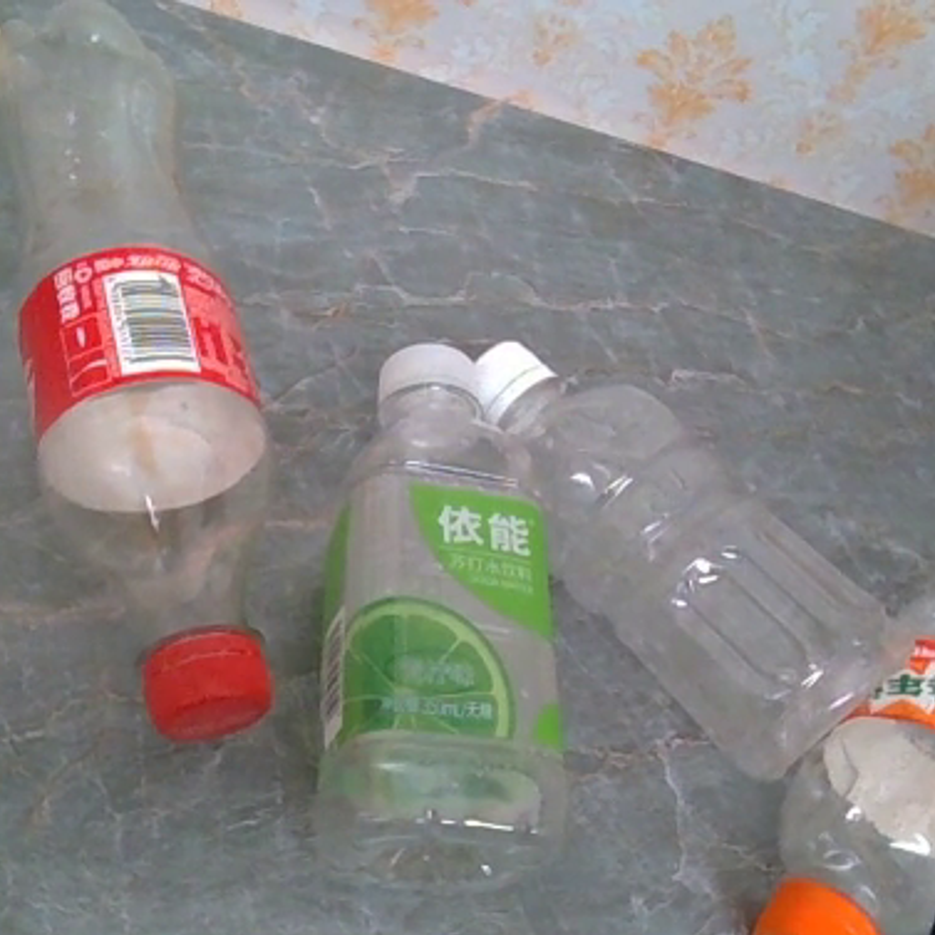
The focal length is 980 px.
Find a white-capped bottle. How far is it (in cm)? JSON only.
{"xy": [762, 638], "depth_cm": 26.8}
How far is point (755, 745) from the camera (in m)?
0.279
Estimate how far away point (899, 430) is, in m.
0.433
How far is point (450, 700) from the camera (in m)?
0.232
